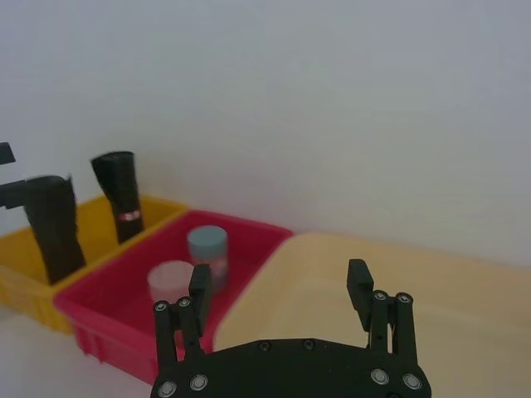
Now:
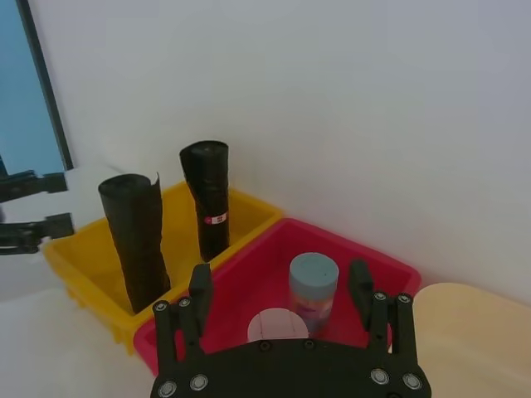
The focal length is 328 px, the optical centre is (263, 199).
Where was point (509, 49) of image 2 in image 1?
[309, 62]
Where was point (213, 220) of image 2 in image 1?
[127, 217]
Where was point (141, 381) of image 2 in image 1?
[64, 348]
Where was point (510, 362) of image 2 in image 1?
hidden
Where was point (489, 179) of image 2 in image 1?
[320, 151]
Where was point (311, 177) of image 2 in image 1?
[206, 172]
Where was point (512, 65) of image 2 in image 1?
[313, 72]
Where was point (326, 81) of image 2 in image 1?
[203, 95]
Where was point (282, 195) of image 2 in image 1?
[187, 192]
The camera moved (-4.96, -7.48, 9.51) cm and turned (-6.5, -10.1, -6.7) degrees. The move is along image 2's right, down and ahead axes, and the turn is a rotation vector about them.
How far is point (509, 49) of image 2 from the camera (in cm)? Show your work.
Same point in image 1: (309, 62)
Lens distortion: small
With the camera's turn undone = (309, 62) rotated by (6.5, 10.1, 6.7) degrees = (395, 19)
Disparity in x = 395 - 509 = -114 px
Pixels from centre = 395 - 263 = 132 px
Depth = (focal length * move right - pixels from centre * move ahead) / disparity = (328 * (-4.96) - 132 * 9.51) / (-114) = (-1626.88 - 1255.32) / (-114) = -2882.2 / (-114) = 25.3 cm
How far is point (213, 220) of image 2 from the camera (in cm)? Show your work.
Same point in image 1: (127, 217)
Lens distortion: small
With the camera's turn undone = (127, 217) rotated by (6.5, 10.1, 6.7) degrees = (191, 168)
Disparity in y = 168 - 220 = -52 px
Pixels from centre = 168 - 199 = -31 px
Depth = (focal length * move down - pixels from centre * move ahead) / disparity = (328 * (-7.48) - (-31) * 9.51) / (-52) = (-2453.44 - (-294.81)) / (-52) = -2158.63 / (-52) = 41.5 cm
